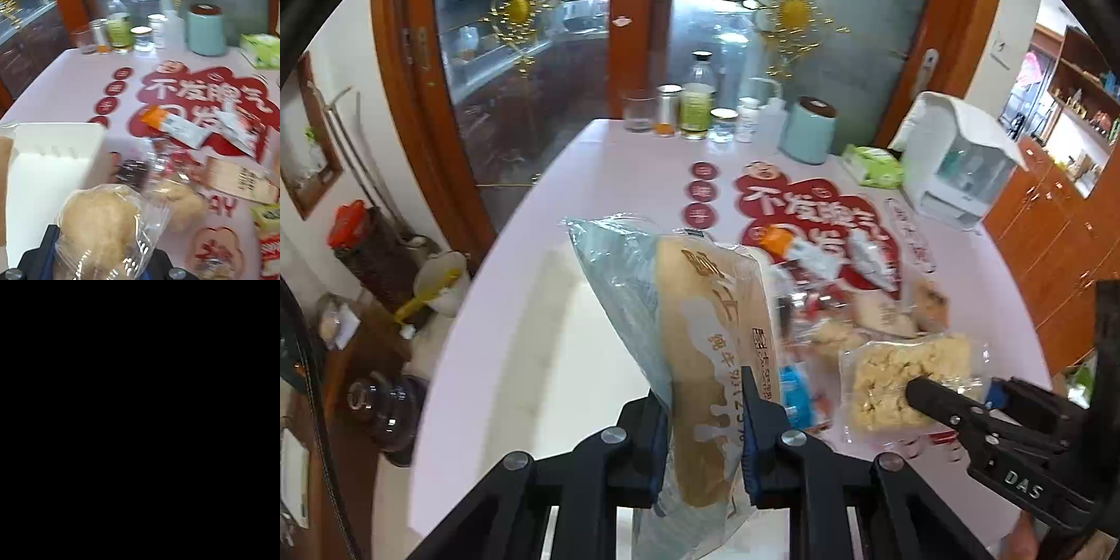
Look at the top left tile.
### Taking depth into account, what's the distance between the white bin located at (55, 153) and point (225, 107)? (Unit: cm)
32.5 cm

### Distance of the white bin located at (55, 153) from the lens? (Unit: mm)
407 mm

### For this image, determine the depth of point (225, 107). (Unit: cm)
39.0 cm

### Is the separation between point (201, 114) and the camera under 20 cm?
Nope

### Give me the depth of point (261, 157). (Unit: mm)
319 mm

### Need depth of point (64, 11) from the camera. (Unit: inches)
26.5 in

